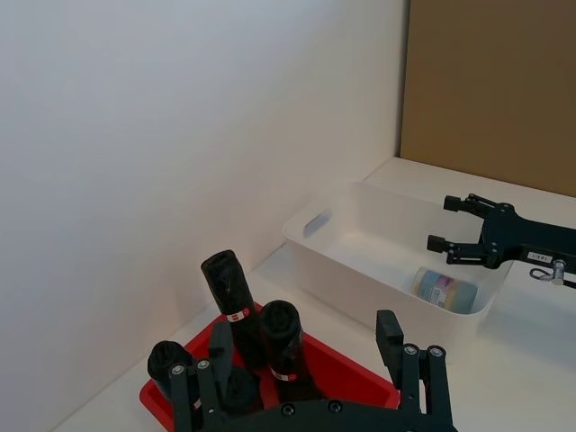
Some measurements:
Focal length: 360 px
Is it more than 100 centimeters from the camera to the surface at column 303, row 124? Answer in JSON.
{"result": false}
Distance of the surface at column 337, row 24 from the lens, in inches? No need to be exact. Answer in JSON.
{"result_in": 24}
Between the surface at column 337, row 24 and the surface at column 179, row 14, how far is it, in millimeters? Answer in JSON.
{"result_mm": 309}
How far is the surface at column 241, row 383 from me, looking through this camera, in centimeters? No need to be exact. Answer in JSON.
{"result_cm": 29}
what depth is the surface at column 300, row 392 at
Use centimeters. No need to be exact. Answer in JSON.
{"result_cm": 38}
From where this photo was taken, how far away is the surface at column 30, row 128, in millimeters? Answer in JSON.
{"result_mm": 327}
